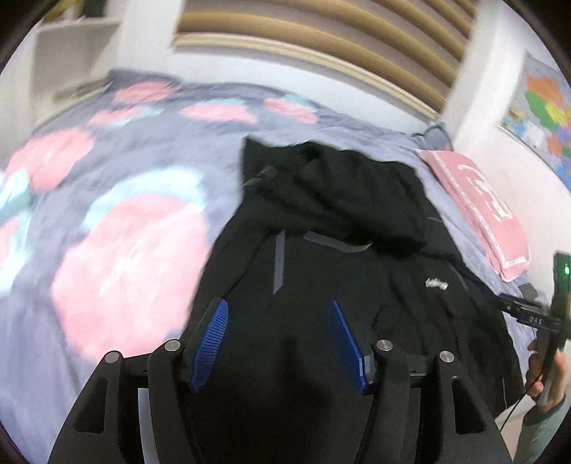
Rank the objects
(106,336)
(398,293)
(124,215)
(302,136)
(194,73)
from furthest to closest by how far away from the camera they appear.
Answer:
(194,73) → (302,136) → (398,293) → (124,215) → (106,336)

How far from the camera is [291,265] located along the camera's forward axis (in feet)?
0.797

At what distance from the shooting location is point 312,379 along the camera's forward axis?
156 mm

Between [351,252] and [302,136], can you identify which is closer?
[351,252]

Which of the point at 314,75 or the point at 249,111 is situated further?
the point at 314,75

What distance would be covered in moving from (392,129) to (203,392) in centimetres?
128.5

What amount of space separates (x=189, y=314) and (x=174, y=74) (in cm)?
103.9

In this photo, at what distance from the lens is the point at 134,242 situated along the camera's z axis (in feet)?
0.684

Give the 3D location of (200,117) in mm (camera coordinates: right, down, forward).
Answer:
(-216, -336, 490)

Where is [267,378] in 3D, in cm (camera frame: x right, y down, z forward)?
(-1.1, 10.6, 15.1)

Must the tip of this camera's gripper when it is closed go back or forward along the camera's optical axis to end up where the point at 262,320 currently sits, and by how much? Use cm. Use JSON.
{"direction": "forward", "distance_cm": 5.6}

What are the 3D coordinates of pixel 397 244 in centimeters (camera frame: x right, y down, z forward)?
(16.5, 0.1, 28.4)

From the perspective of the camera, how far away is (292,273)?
0.236 m

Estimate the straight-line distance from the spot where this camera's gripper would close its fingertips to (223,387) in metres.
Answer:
0.086

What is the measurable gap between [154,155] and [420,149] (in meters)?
1.153

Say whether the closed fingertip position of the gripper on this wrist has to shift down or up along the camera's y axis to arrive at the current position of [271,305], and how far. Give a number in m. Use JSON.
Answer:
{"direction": "down", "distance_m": 0.022}

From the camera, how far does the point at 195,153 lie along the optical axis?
1.223ft

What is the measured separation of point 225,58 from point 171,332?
101.2cm

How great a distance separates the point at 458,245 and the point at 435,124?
86.1 centimetres

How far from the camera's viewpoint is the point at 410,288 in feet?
0.897

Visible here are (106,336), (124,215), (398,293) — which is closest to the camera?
(106,336)

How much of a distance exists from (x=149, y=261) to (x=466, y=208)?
93.9 centimetres

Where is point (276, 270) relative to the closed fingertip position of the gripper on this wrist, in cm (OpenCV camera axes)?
(-0.4, -0.7, 10.2)

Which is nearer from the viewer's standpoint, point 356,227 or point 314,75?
point 356,227

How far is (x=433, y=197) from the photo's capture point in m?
0.606

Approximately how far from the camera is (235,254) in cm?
22.2

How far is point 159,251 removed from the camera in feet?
0.693
